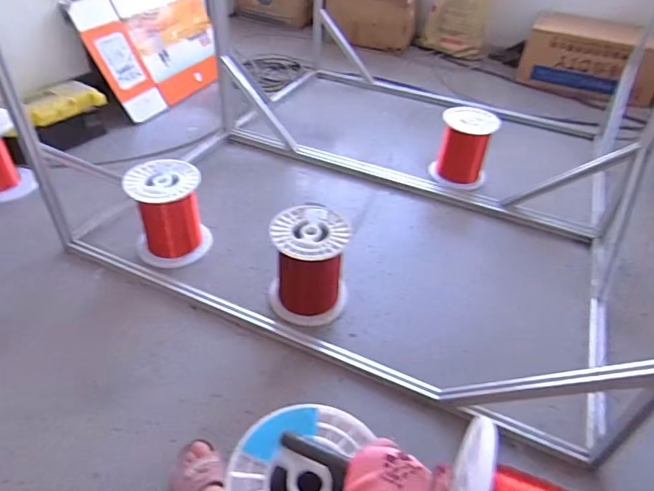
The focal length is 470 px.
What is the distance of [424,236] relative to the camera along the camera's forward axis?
4.856 ft

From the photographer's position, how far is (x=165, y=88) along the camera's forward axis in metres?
2.129

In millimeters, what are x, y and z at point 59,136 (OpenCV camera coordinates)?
(-950, -385, 1659)

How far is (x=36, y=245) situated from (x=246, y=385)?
77.8 centimetres

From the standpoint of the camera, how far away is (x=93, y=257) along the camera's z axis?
1332 millimetres

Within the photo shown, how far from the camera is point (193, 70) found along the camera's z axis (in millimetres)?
2246

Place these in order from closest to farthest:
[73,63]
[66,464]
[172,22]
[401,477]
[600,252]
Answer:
1. [401,477]
2. [66,464]
3. [600,252]
4. [73,63]
5. [172,22]

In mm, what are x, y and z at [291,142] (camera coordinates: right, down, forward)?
(-139, -397, 1807)

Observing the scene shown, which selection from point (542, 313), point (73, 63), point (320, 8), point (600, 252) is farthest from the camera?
point (320, 8)

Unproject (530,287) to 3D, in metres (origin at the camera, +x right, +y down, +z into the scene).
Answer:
(0.598, 0.123, 1.374)

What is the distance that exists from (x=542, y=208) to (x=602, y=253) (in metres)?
0.276

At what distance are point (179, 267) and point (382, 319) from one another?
0.588 metres

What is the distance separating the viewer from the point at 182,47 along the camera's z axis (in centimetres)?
217.9

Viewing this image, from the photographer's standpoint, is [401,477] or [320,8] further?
[320,8]

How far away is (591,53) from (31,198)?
8.096 feet

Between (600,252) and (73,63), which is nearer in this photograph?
(600,252)

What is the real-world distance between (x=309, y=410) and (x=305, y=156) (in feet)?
4.553

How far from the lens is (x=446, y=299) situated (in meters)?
1.318

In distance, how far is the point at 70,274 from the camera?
4.231 ft

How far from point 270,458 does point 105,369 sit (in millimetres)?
737

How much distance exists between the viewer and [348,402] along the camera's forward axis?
1.018 meters

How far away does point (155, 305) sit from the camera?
122.3 centimetres

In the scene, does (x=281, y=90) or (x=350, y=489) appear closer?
(x=350, y=489)
